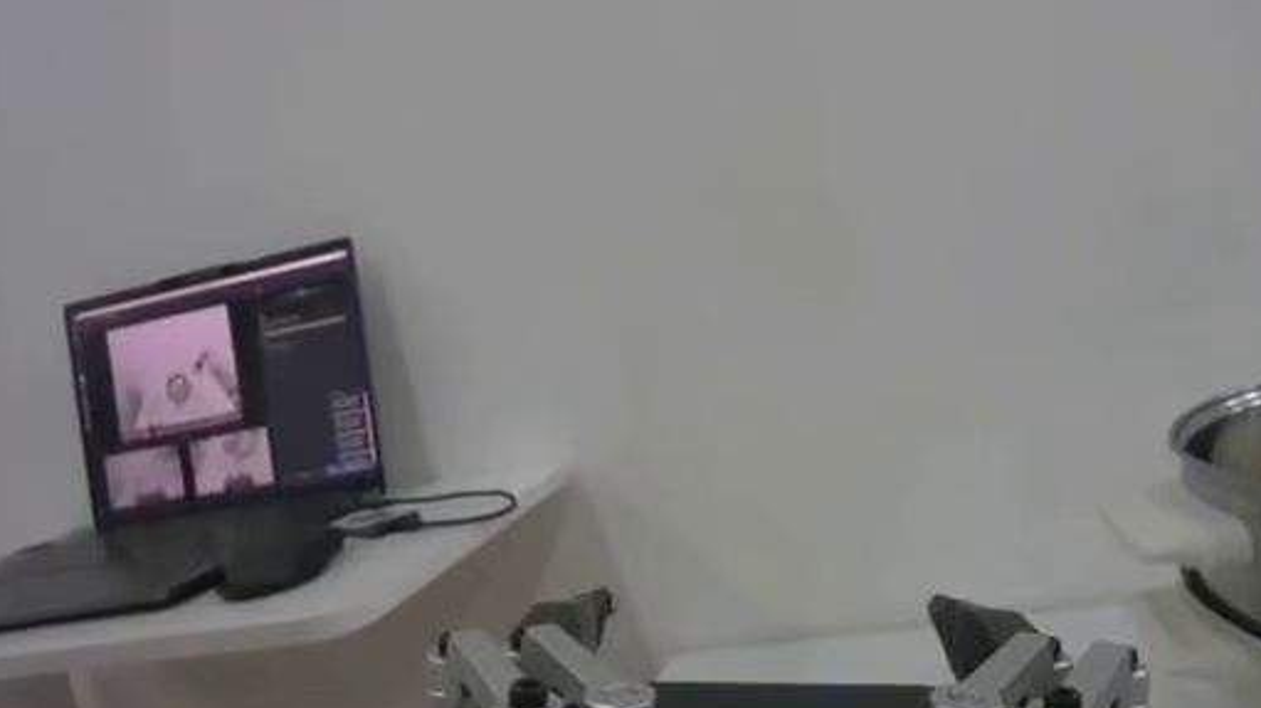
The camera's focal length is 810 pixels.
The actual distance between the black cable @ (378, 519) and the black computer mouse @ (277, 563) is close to 11.0 centimeters.
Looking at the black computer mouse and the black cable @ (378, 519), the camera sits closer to the black computer mouse.
